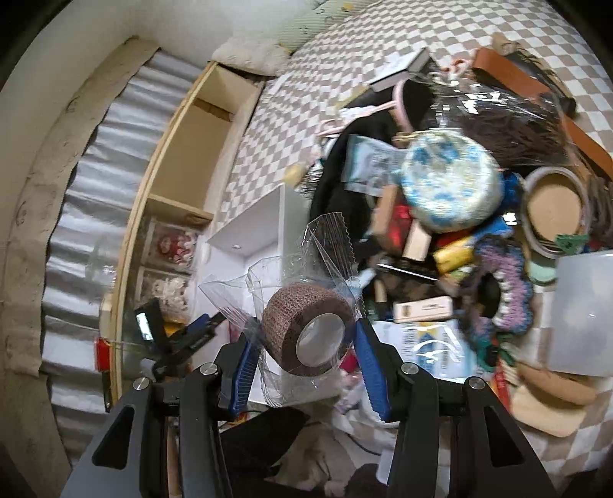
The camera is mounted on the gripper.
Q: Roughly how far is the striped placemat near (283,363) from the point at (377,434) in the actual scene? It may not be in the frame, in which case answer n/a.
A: n/a
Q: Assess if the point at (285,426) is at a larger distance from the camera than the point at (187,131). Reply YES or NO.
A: NO
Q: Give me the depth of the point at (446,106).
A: 163 millimetres
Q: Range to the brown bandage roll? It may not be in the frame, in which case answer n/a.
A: 98 millimetres
